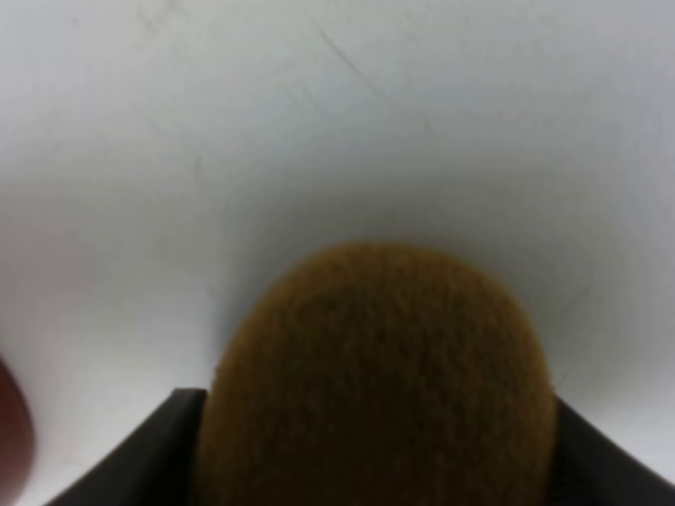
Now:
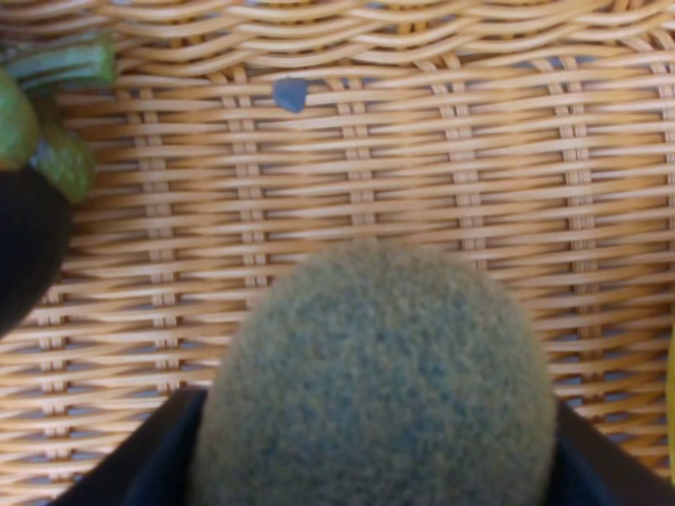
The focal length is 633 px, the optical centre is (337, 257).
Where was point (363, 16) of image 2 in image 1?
out of view
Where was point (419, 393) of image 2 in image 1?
moved
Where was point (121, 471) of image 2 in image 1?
on the gripper
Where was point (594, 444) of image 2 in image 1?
on the gripper
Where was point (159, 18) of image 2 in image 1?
out of view
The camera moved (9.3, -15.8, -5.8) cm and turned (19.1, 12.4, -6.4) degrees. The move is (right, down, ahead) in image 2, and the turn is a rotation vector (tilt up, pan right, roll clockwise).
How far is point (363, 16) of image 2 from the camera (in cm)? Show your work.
Same point in image 1: out of view, so can't triangulate
Estimated depth ≈ 17.2 cm
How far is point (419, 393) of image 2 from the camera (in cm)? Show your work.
Same point in image 1: it moved, so can't triangulate
Estimated depth ≈ 9.9 cm
